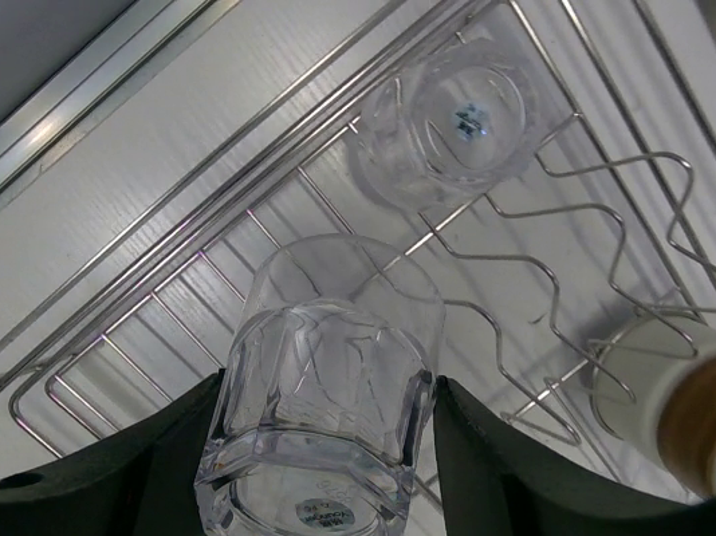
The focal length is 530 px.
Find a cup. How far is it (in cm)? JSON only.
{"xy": [306, 476], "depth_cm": 10.5}
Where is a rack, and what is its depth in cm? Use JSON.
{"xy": [157, 327], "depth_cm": 27.0}
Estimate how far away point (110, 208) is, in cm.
25.1
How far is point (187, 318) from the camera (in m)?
0.271
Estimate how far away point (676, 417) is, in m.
0.222
